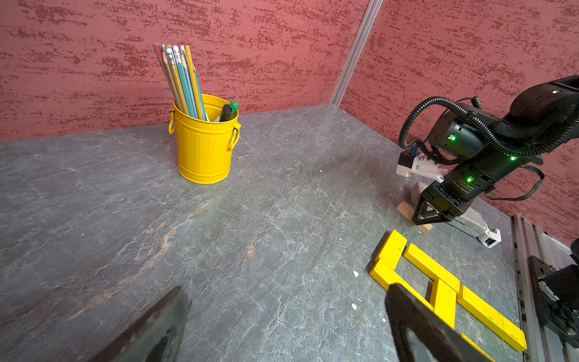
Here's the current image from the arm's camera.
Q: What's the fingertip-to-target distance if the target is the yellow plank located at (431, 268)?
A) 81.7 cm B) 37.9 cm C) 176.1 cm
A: B
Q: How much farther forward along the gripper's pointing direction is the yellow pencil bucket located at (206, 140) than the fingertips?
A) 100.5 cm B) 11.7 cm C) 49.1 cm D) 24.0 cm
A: D
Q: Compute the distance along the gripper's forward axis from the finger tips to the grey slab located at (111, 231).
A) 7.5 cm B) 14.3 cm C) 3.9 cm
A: B
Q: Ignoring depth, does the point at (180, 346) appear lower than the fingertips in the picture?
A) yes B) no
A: A
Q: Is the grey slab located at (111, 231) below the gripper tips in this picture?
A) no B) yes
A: A
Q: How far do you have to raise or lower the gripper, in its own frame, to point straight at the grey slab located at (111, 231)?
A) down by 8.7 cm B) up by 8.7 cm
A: A
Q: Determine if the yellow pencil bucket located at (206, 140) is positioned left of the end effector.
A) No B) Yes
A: B
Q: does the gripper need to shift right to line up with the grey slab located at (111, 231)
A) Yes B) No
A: B
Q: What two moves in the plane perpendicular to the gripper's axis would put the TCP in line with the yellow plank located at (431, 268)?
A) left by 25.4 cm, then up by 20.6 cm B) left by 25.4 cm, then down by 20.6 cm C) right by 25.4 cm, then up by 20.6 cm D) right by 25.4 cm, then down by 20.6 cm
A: D
